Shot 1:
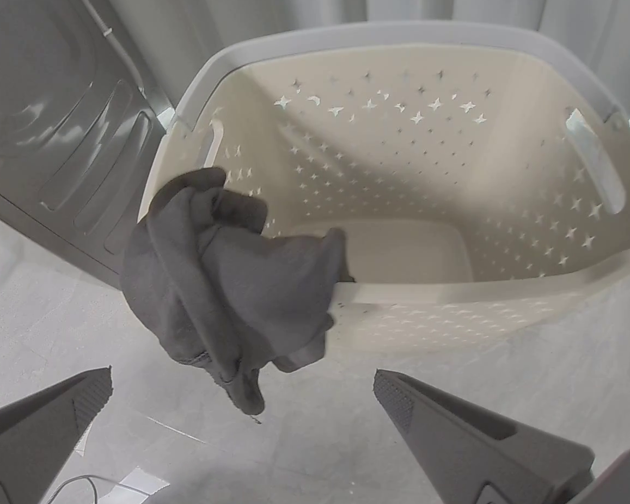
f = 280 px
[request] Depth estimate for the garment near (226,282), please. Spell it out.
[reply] One hundred thirty millimetres
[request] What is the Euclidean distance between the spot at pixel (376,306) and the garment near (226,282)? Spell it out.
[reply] Ninety-four millimetres
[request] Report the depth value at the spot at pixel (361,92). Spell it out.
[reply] Three hundred four millimetres
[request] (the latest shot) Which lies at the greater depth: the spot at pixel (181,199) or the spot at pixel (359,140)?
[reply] The spot at pixel (359,140)
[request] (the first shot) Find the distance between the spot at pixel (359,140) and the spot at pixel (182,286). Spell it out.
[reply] Three hundred twenty-five millimetres
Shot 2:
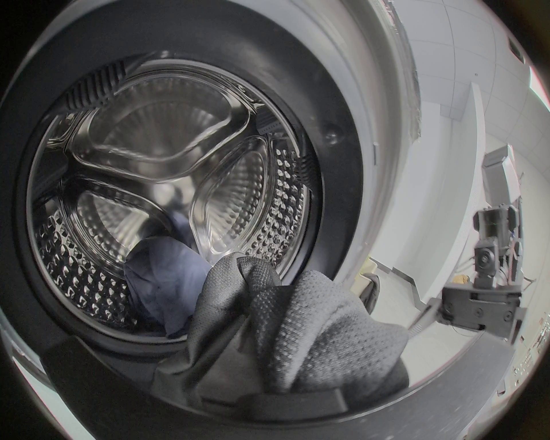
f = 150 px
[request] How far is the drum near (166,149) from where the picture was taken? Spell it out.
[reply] Two hundred twenty-five millimetres
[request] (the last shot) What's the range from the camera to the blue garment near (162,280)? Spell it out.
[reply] Two hundred five millimetres
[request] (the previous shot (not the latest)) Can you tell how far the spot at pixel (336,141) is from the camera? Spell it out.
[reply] Three hundred seventy-three millimetres
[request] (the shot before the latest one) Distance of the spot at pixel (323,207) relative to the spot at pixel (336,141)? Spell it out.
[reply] One hundred sixty-one millimetres
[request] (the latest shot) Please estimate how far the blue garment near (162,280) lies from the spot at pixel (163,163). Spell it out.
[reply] Two hundred eleven millimetres
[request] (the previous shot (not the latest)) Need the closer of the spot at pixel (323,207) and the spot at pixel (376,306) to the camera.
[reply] The spot at pixel (376,306)
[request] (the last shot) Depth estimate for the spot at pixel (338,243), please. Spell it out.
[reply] One hundred fifty-nine millimetres
